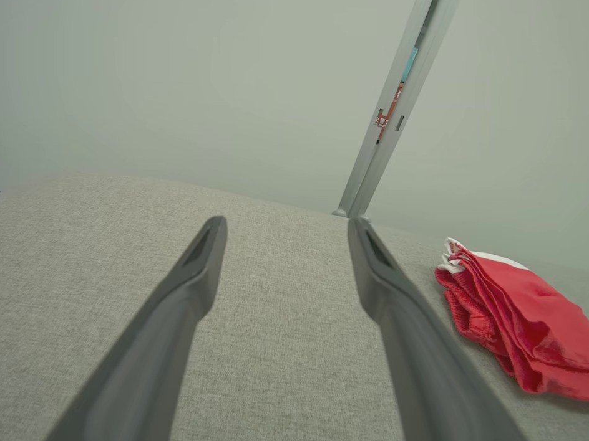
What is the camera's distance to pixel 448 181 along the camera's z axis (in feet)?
2.522

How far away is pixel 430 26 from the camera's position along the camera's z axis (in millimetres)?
599

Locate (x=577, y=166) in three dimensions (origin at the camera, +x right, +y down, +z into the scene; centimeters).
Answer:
(70.3, -13.4, 76.2)

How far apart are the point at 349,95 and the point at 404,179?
252 millimetres

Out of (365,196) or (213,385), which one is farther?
(365,196)

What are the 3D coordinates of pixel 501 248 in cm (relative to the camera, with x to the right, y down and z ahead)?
(57.9, 7.7, 87.5)

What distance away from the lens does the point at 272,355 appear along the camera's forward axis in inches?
9.05

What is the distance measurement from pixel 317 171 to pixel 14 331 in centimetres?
63.2

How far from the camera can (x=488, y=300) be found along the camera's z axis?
293mm

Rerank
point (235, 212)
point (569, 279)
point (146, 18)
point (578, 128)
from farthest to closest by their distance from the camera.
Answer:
point (578, 128) → point (146, 18) → point (569, 279) → point (235, 212)

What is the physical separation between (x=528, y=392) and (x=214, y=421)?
0.859ft

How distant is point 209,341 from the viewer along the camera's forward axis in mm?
225

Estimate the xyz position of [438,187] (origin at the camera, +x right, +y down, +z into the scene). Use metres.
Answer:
(0.360, -0.085, 0.776)

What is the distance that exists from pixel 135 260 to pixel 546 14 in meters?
0.854

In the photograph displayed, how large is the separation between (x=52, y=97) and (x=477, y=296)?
0.859 m

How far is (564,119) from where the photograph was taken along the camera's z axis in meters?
0.701

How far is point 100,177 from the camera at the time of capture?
398mm

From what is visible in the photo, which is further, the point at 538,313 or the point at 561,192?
the point at 561,192

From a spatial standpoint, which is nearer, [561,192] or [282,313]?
[282,313]

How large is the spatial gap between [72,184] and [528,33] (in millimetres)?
864

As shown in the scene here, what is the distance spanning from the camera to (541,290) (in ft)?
1.087

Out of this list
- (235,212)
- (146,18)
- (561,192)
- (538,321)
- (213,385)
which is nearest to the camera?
(213,385)

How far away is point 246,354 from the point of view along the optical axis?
225 mm
